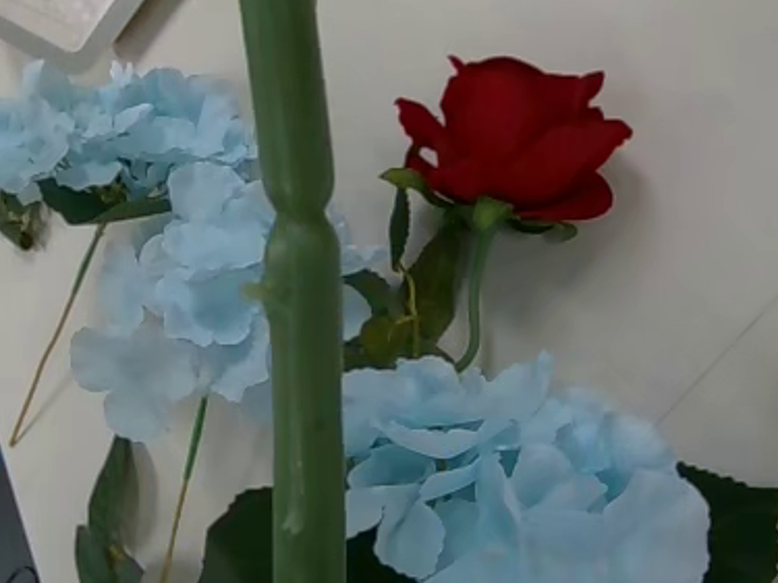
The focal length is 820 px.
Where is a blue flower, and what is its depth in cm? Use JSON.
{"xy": [521, 528], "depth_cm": 24.0}
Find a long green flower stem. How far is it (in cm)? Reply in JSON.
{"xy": [200, 422], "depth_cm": 46.1}
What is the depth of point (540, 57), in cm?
39.0
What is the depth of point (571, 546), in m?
0.24
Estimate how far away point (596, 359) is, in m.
0.33
